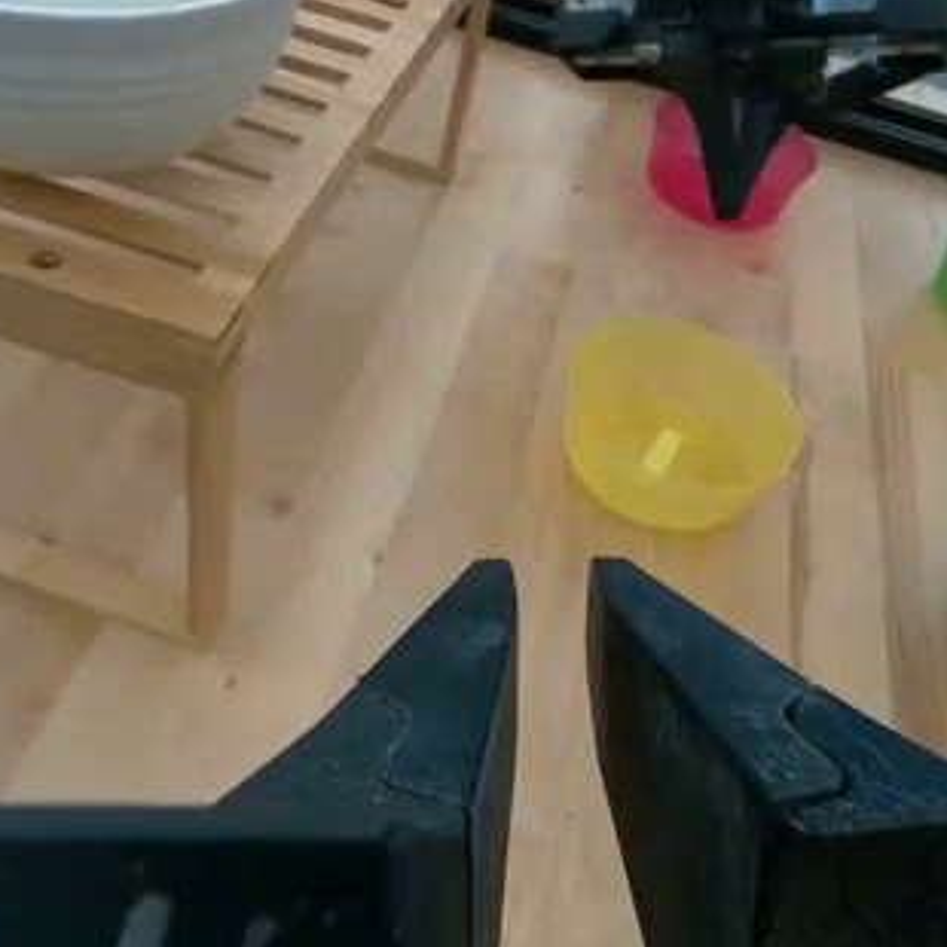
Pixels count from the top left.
**Does the yellow bowl at pixel [682, 426] measure less than 20 cm from side to side? Return a boolean.**
true

**The yellow bowl at pixel [682, 426] or the pink bowl at pixel [676, 166], which one's closer?**
the yellow bowl

